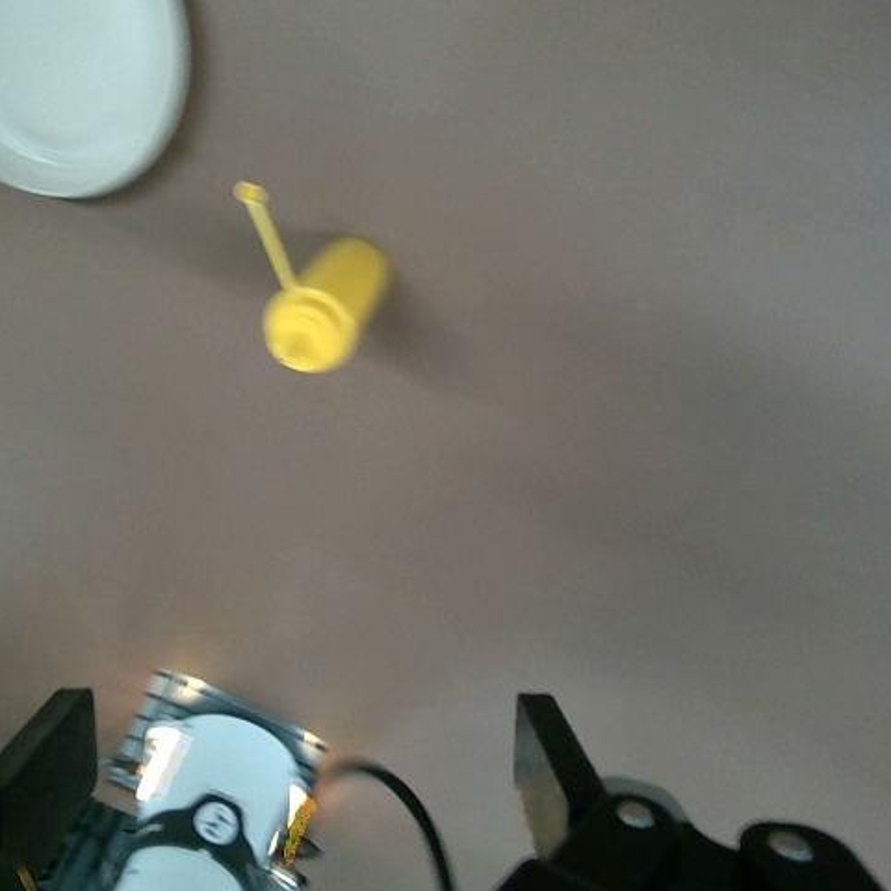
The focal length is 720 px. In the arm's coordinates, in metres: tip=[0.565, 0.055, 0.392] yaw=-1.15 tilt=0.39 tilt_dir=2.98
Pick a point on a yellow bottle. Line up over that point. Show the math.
Yellow bottle: pixel (320, 314)
Going straight down, the gripper lands at: (461, 301)
Offset right in the image ≈ -0.063 m
Offset up in the image ≈ 0.026 m
Image right, in the arm's axes = (cos(yaw), sin(yaw)) = (cos(-1.15), sin(-1.15)) = (0.408, -0.913)
Image up, in the arm's axes = (-sin(yaw), cos(yaw)) = (0.913, 0.408)
Move = offset right × image right + offset up × image up = -0.063 × (0.408, -0.913) + 0.026 × (0.913, 0.408) = (-0.002, 0.068) m
Goal = tip + move = (0.565, 0.055) + (-0.002, 0.068) = (0.563, 0.123) m
Distance to move = √((-0.002)² + 0.068²) = 0.068 m
Lined up before the move (within 0.02 m)? 0.068 ≥ 0.02, so no
